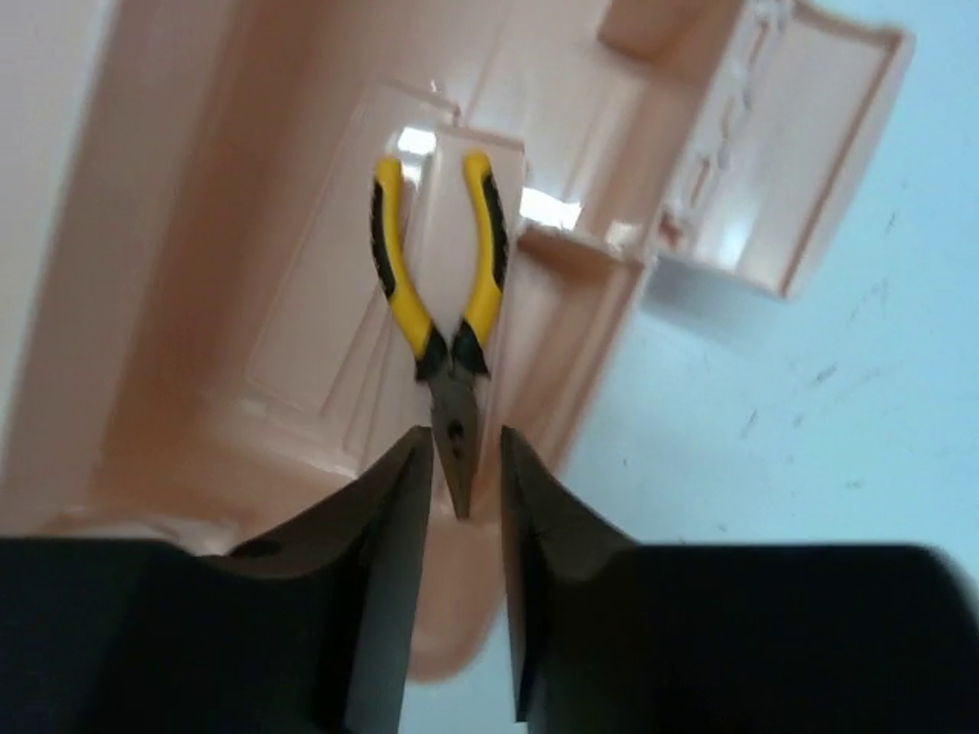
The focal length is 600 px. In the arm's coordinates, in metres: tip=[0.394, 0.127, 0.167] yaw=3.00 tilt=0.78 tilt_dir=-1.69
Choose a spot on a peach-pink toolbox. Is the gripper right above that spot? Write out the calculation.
Peach-pink toolbox: at (231, 306)
Where the gripper would land: (483, 384)
Offset right in the image ≈ -0.125 m
Offset up in the image ≈ 0.035 m
Image right, in the arm's axes = (cos(yaw), sin(yaw)) = (cos(3.00), sin(3.00)) = (-0.990, 0.141)
Image up, in the arm's axes = (-sin(yaw), cos(yaw)) = (-0.141, -0.990)
Move = offset right × image right + offset up × image up = -0.125 × (-0.990, 0.141) + 0.035 × (-0.141, -0.990) = (0.119, -0.052) m
Goal = tip + move = (0.394, 0.127) + (0.119, -0.052) = (0.513, 0.075) m
Distance to move = √(0.119² + (-0.052)²) = 0.130 m
Lined up (within 0.02 m)? 0.130 ≥ 0.02, so no
